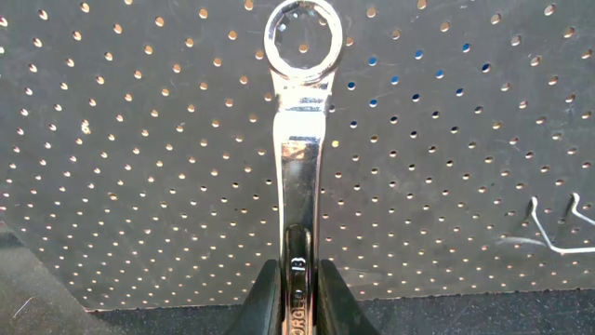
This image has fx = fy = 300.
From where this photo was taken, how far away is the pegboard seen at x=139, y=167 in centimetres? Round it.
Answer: 23 cm
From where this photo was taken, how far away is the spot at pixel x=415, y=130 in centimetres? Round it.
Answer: 20 cm
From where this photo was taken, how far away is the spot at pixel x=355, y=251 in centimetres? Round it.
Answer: 27 cm
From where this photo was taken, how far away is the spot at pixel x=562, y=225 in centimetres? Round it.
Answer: 24 cm
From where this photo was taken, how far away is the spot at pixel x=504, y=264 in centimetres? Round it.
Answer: 27 cm
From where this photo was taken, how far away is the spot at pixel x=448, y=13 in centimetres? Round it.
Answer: 16 cm
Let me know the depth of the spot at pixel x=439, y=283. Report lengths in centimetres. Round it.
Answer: 28 cm
